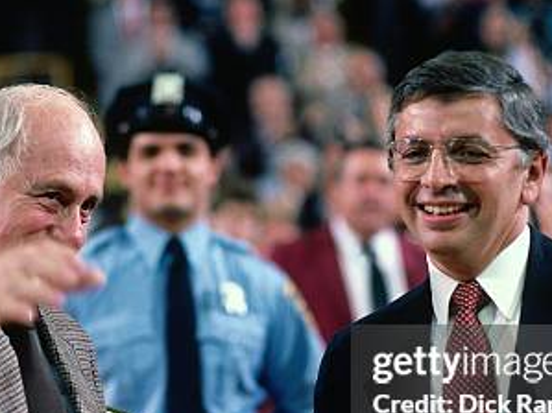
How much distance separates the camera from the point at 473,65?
361 centimetres

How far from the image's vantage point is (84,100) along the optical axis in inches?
146

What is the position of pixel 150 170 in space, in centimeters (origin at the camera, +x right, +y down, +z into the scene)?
(-42, -12, 587)

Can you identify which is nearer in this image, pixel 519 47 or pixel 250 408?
pixel 250 408

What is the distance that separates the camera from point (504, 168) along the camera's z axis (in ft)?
11.9

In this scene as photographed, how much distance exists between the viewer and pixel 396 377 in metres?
3.61

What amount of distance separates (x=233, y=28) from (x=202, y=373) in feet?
31.8

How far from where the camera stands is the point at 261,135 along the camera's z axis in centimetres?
1444

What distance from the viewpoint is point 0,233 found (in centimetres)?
333

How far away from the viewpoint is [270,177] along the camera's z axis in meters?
14.0

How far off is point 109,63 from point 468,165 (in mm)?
11706

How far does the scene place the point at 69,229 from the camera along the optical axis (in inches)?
132

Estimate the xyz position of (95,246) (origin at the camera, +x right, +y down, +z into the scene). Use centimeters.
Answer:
(-61, 13, 589)

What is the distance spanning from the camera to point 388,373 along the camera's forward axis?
3.63 metres

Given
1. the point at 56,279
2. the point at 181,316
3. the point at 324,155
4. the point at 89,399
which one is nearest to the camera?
the point at 56,279

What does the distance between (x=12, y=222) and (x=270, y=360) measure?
8.69 ft

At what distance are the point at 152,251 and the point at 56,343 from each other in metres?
2.26

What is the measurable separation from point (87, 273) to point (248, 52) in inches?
493

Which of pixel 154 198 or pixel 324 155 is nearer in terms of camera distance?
pixel 154 198

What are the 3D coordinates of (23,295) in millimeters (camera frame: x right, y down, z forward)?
(-377, 133, 2615)

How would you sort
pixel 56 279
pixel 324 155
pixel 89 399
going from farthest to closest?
pixel 324 155 → pixel 89 399 → pixel 56 279

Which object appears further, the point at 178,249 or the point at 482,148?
the point at 178,249

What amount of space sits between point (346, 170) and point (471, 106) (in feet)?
13.3
